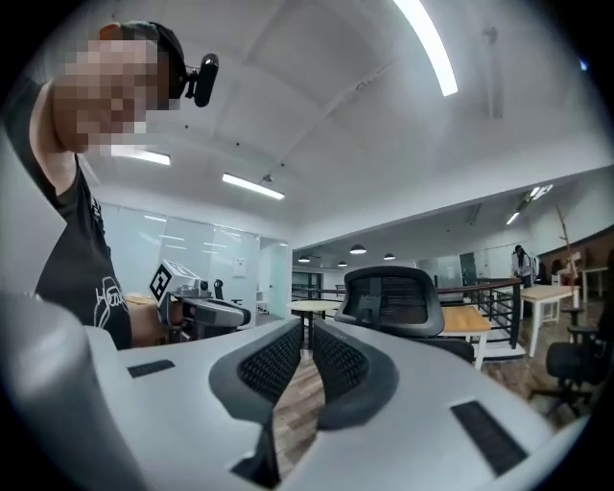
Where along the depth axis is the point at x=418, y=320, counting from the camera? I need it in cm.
approx. 29.9cm
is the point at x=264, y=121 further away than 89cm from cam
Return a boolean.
true
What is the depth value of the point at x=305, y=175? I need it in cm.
approx. 332.2cm
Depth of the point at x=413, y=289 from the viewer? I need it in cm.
approx. 33.4cm
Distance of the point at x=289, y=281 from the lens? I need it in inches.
approx. 162.1in
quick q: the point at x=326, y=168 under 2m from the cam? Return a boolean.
false
